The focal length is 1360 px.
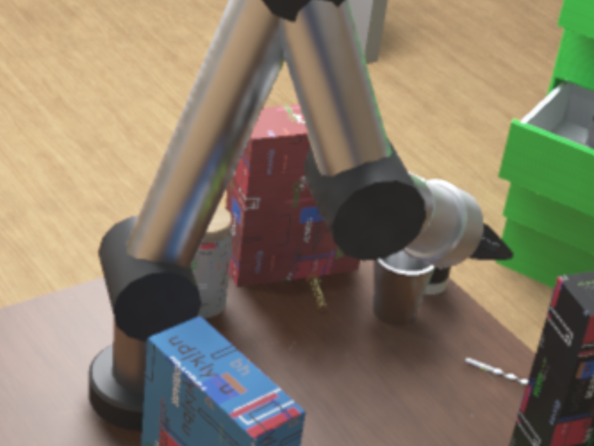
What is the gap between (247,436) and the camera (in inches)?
43.96

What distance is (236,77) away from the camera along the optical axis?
1.20 metres

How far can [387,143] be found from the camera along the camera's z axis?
3.975ft

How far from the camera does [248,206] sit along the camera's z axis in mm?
1532

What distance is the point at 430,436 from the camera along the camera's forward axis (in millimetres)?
1428

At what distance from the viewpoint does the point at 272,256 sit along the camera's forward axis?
1.59m

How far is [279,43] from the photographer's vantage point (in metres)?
1.19

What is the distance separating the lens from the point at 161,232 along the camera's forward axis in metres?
1.28
